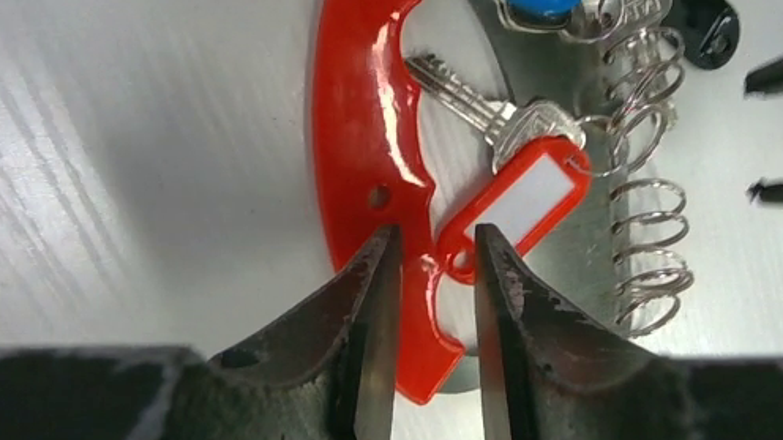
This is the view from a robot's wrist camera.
Distance from the fingertips to the stamped key at (505, 125): 4 cm.
Relative to the camera, the red-tagged key at (540, 185) sits at a depth of 16 cm.
The red-tagged key at (540, 185) lies to the gripper's right.
